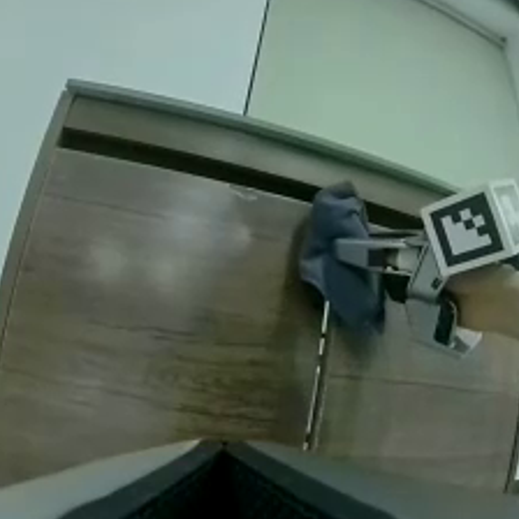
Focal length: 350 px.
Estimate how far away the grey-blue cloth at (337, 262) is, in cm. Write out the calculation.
True span ≈ 16.1 cm
Endpoints: (322, 191), (351, 327)
Span in pixels = √((351 − 322)² + (327 − 191)²) = 139 px
Distance from the camera = focal length × true span ÷ span in pixels = 350 × 16.1 ÷ 139 = 40.5 cm
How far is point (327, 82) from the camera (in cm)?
128.1
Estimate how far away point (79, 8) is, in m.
1.01
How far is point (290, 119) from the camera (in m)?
1.23
